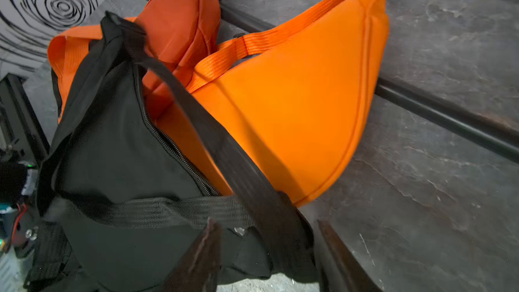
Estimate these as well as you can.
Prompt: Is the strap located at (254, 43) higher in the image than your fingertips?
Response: Yes.

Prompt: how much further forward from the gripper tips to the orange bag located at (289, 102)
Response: Approximately 0.105m.

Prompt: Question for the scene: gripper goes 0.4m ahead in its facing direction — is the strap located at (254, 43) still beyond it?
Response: No.

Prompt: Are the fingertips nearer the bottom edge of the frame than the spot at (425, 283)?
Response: No.

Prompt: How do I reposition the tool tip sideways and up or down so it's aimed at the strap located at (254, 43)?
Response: Left: 0.019m and up: 0.057m.

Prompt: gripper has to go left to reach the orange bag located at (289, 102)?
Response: No.

